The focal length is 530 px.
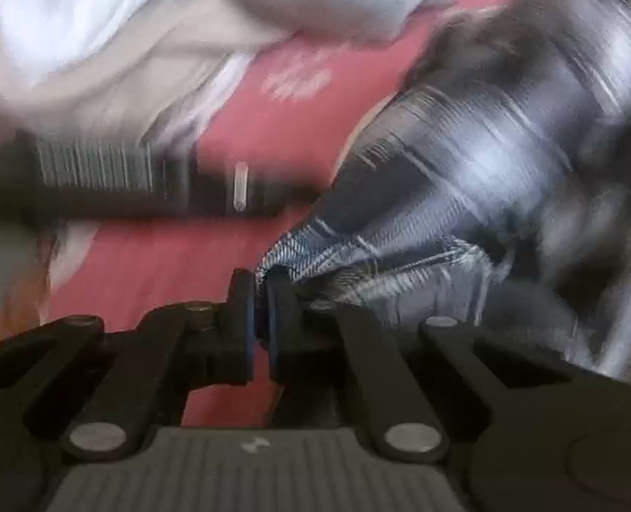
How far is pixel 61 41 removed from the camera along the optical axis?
46.1cm

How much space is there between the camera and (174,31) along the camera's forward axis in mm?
462

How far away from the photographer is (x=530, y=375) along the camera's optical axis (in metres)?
0.08

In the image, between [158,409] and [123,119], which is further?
[123,119]

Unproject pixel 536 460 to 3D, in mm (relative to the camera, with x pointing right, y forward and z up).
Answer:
(27, 57, -25)

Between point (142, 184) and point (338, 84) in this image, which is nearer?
point (142, 184)

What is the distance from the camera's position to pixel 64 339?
8.1cm

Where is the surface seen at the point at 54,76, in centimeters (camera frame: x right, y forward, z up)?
(-25.7, 46.0, 17.2)

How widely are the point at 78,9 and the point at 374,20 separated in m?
0.31

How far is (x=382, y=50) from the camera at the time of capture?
40.9 centimetres

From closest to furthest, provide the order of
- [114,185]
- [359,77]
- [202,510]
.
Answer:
[202,510]
[114,185]
[359,77]

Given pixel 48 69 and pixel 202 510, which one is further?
pixel 48 69

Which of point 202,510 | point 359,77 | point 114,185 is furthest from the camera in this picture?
point 359,77

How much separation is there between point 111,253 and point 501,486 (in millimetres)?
409

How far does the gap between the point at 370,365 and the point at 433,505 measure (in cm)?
3.0

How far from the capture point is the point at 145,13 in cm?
46.7

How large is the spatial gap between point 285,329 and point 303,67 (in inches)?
15.78

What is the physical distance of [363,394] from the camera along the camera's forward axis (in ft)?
0.23

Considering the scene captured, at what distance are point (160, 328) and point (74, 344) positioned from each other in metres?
0.01

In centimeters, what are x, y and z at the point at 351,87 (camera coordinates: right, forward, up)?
(2.9, 39.5, 12.8)

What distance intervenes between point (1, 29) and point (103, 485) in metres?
0.56

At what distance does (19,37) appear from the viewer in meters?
0.45

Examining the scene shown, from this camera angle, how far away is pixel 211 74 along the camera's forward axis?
1.626ft
